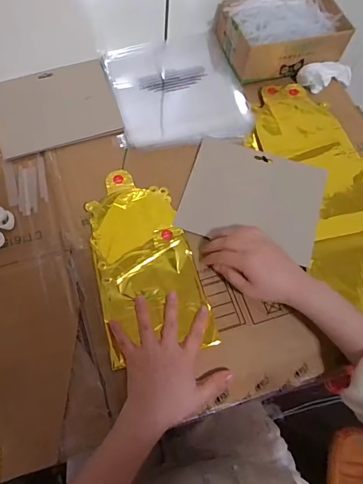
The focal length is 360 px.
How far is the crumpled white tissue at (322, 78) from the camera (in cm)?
61.5
